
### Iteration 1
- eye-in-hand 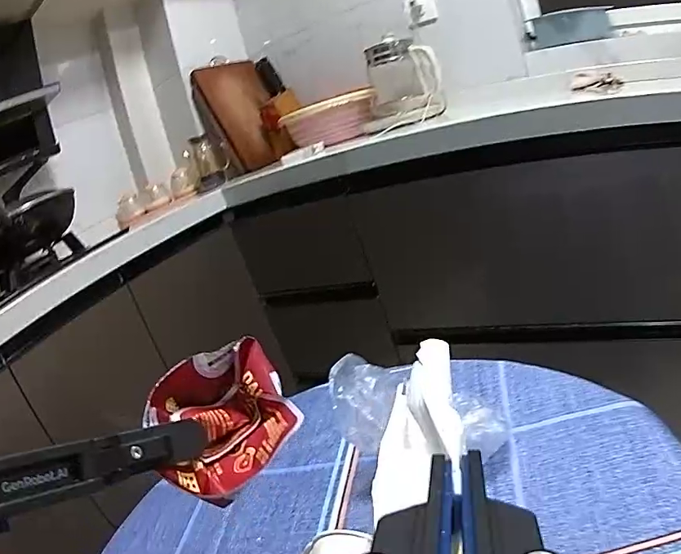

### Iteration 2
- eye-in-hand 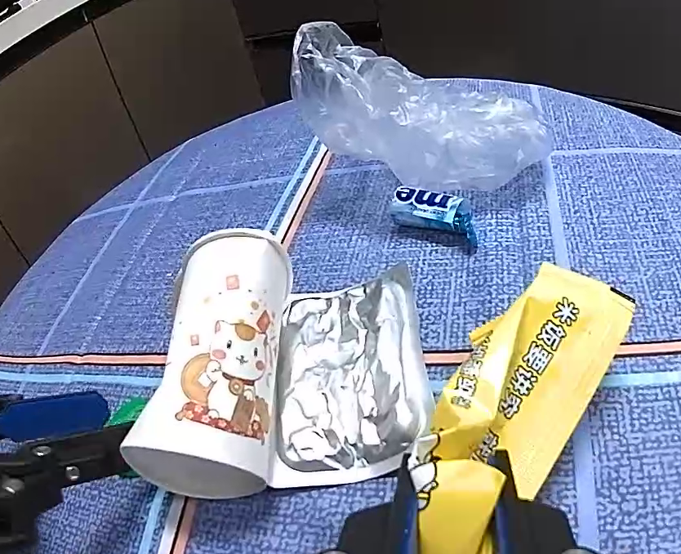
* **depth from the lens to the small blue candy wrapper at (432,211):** 24.6 centimetres.
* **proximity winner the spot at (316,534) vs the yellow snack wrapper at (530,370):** The yellow snack wrapper at (530,370).
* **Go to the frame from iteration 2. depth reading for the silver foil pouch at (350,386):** 18.5 centimetres.
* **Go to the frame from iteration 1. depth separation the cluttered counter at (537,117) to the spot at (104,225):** 78.0 centimetres.
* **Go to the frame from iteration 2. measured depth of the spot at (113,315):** 28.8 centimetres.
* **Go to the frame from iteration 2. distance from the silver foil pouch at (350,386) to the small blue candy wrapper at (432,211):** 10.4 centimetres.
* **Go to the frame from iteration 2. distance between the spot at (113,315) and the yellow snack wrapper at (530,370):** 25.0 centimetres.
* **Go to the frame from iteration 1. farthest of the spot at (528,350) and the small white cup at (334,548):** The spot at (528,350).
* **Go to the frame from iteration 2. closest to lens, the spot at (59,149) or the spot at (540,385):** The spot at (540,385).
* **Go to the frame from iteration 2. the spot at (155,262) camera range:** 31.6 centimetres.
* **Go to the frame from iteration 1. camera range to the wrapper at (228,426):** 22.4 centimetres.
